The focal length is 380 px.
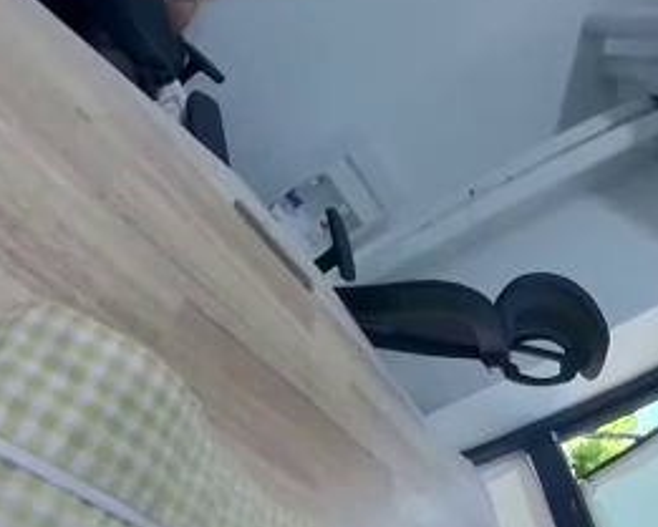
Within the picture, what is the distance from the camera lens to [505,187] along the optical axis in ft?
4.482

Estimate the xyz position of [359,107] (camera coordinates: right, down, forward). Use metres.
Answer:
(0.120, -0.633, 1.590)

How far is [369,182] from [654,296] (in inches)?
45.56

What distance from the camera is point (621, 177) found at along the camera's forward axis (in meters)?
1.358

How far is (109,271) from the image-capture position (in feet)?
0.564

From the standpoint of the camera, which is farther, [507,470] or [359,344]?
[507,470]

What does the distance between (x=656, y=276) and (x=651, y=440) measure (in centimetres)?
55.4

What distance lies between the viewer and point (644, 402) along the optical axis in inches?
36.33

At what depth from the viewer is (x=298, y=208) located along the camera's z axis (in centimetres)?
153.9

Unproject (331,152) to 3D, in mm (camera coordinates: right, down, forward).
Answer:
(11, -464, 1658)

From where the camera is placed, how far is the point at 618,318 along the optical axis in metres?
0.886

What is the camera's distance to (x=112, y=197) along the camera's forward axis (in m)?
0.210

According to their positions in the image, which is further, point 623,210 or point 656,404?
point 623,210

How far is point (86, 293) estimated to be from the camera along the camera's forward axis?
0.494 ft

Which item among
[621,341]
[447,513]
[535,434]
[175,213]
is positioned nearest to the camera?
[175,213]

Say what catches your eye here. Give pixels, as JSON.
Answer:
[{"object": "pants", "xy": [89, 455]}]

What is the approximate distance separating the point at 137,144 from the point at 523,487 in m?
1.225

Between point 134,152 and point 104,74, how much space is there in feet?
0.339
